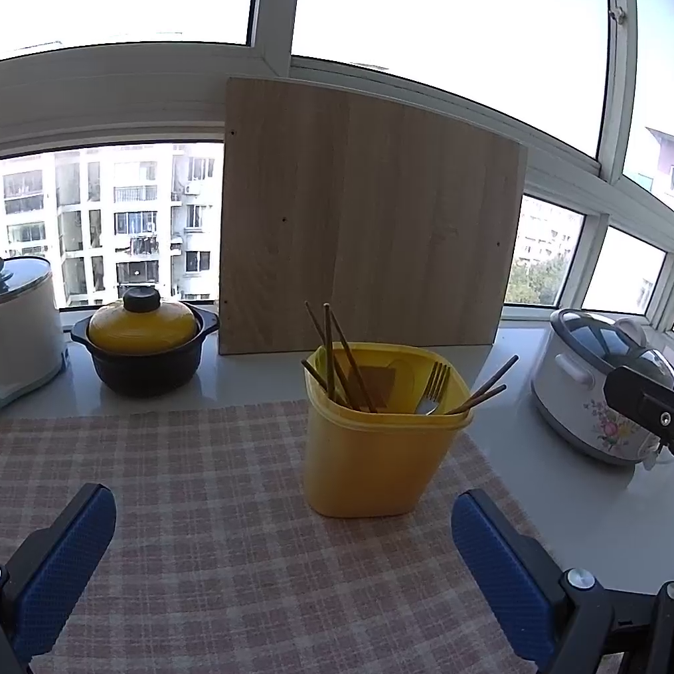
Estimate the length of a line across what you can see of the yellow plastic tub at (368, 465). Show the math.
Physical span ≈ 17.1 cm
Edge pixels: (387, 515), (389, 344)
Span in the image = √((389 − 387)² + (515 − 344)²) = 171 px
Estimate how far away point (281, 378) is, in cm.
58.8
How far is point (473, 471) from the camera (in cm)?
45.1
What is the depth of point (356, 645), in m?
0.272
